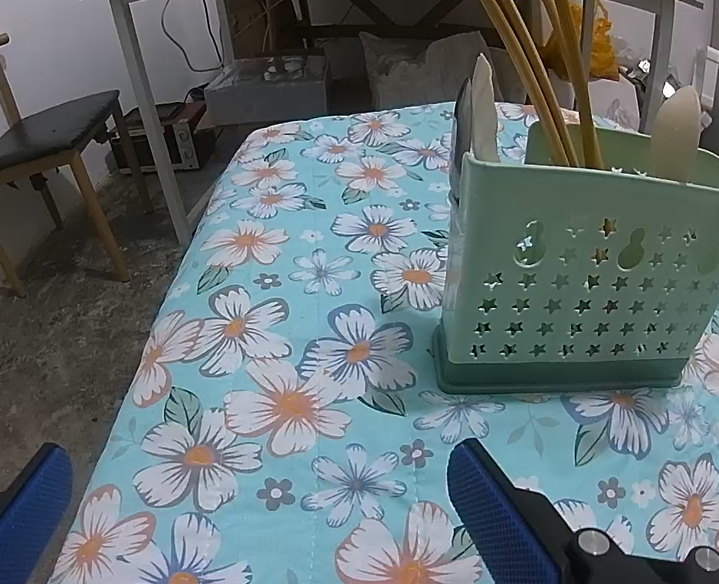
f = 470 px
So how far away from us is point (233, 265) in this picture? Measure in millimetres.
345
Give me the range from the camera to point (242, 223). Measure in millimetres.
388
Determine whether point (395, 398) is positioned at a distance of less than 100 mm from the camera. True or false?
False.
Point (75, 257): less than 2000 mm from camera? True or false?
True.
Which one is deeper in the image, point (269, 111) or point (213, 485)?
point (269, 111)
